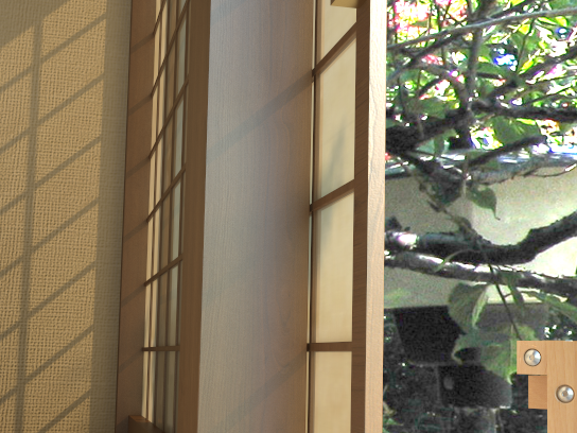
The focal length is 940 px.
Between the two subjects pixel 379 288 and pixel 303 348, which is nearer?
pixel 379 288

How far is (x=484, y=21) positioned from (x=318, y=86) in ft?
22.3

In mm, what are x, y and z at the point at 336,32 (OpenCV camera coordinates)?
(82, -313, 1623)

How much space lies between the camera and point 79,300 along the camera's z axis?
362 centimetres

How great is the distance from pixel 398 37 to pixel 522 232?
2.10 metres

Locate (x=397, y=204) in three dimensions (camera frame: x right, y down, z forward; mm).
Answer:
(948, -104, 8265)

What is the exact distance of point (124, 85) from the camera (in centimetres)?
378

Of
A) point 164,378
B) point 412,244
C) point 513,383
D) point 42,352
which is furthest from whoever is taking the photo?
point 412,244

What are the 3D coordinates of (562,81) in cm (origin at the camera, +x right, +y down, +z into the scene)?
(222, -109, 775)

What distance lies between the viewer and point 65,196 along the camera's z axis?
3659 millimetres

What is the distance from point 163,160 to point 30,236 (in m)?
0.77

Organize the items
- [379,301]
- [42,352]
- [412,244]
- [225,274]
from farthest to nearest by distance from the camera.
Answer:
1. [412,244]
2. [42,352]
3. [225,274]
4. [379,301]

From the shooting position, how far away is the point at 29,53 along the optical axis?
3.70 meters

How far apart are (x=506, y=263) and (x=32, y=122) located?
5.01 m

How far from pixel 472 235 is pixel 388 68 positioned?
170 centimetres

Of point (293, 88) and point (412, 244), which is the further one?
point (412, 244)

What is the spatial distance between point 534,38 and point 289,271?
6777 mm

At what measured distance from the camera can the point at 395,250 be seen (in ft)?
26.9

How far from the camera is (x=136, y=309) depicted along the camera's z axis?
3589 mm

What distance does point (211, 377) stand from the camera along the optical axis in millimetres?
1592

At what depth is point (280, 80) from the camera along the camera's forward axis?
170 cm

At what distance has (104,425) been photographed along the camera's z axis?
3572 millimetres
